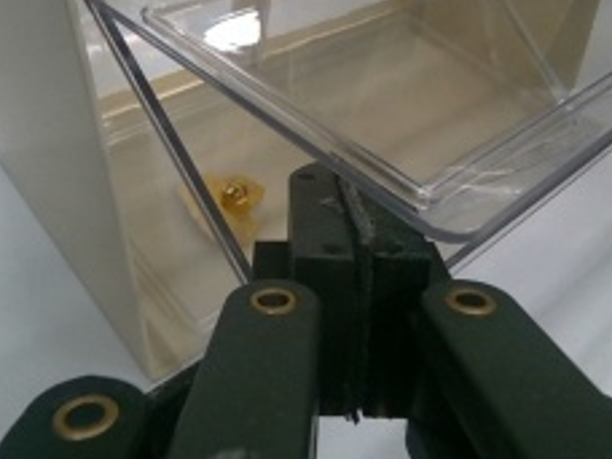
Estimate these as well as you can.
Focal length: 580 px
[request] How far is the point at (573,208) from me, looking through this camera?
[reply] Somewhere near 28.5 centimeters.
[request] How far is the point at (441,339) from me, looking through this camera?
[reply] Somewhere near 7.2 centimeters.
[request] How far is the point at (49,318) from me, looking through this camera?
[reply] Somewhere near 19.9 centimeters.
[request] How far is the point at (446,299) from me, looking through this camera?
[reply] Somewhere near 7.8 centimeters.
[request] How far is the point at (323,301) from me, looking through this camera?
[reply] Somewhere near 8.4 centimeters.
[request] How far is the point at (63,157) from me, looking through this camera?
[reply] Somewhere near 16.1 centimeters.
